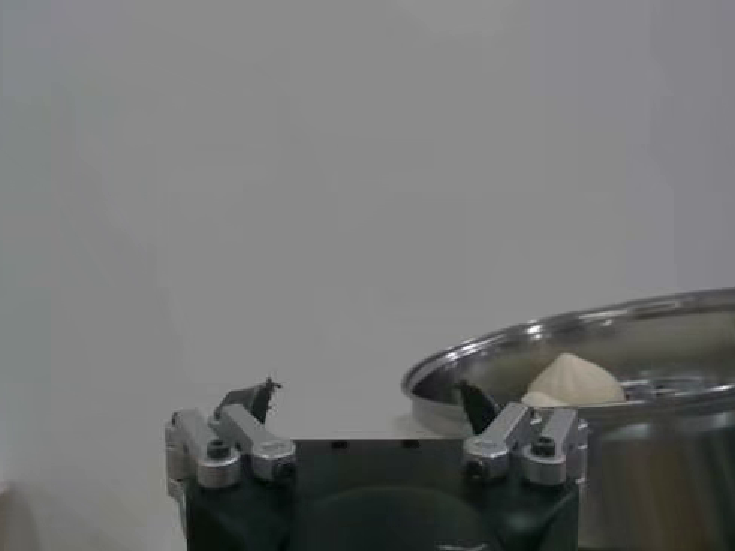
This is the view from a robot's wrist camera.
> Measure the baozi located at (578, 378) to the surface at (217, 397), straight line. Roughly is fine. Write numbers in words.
Four hundred thirty-nine millimetres.
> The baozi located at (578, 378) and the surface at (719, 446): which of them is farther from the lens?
The baozi located at (578, 378).
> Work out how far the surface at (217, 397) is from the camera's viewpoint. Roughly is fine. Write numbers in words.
Six hundred thirty-three millimetres.
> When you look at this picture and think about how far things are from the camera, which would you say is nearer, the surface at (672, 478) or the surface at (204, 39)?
The surface at (672, 478).
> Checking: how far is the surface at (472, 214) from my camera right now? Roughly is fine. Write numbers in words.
Six hundred forty-four millimetres.
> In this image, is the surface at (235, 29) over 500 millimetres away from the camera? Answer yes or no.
Yes.
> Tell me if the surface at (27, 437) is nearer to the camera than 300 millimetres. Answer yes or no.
No.
